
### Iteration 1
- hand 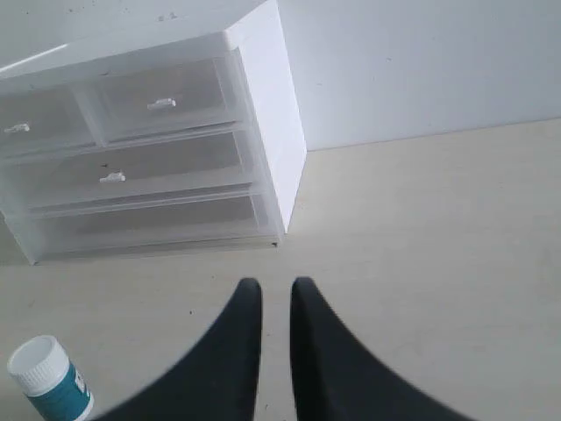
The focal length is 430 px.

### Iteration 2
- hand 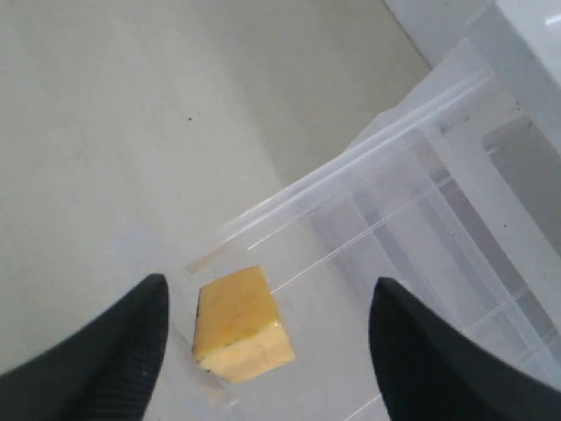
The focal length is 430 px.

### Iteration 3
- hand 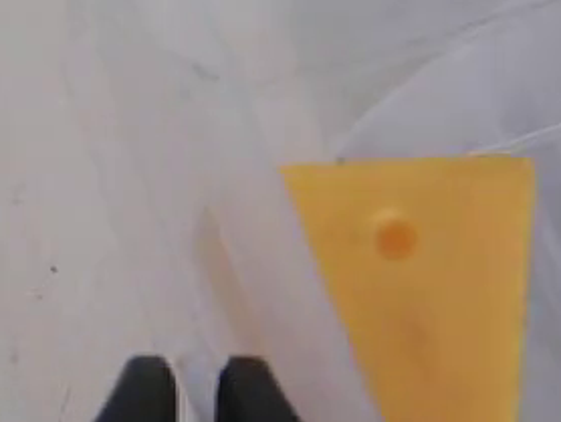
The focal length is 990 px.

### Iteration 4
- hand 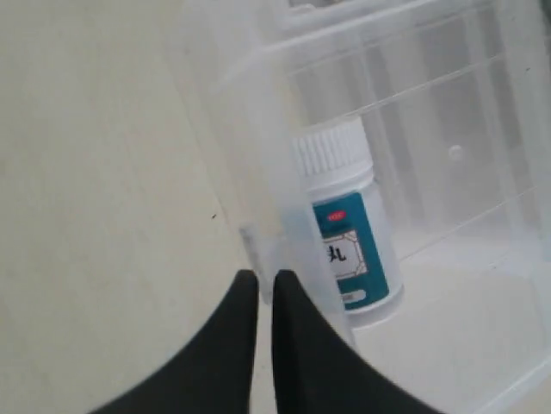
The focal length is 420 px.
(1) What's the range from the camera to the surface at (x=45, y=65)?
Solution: About 24.2 cm.
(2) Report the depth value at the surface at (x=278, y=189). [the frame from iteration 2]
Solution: It's 38.1 cm away.
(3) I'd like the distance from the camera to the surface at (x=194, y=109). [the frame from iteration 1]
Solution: The depth is 41.4 cm.
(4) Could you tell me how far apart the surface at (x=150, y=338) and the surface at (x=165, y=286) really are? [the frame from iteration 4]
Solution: My estimate is 3.2 cm.
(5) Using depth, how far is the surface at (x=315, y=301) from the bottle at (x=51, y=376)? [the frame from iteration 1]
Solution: Somewhere around 29.4 cm.
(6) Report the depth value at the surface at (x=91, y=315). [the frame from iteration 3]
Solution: Close to 29.3 cm.
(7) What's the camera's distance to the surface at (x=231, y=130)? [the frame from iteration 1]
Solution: Depth: 41.8 cm.
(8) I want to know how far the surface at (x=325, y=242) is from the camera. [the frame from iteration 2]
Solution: About 36.9 cm.
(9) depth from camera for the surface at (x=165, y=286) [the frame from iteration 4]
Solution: About 26.9 cm from the camera.
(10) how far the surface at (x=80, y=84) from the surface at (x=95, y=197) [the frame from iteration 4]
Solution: About 6.7 cm apart.
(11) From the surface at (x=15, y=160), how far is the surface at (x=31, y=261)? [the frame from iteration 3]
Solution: ~3.3 cm
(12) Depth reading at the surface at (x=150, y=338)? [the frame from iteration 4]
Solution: The camera is 26.3 cm from the surface at (x=150, y=338).
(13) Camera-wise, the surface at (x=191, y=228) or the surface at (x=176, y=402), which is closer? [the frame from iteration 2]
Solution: Looks like the surface at (x=176, y=402).
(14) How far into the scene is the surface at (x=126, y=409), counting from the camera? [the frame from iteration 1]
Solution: Close to 6.2 cm.
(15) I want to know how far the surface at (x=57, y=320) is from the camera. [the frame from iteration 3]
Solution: Its depth is about 28.9 cm.
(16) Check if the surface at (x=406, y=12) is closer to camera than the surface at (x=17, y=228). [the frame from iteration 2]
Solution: nope
